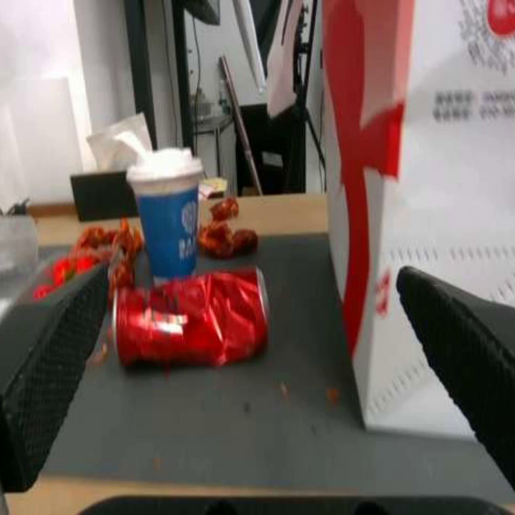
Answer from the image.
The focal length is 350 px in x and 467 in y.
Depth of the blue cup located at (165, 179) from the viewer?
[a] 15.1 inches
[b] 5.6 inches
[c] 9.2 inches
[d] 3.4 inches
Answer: [a] 15.1 inches
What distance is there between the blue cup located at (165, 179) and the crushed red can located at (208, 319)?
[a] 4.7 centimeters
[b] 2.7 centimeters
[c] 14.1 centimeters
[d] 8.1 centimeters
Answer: [c] 14.1 centimeters
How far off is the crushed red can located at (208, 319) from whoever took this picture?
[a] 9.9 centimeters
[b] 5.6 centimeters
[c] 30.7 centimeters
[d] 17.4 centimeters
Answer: [c] 30.7 centimeters
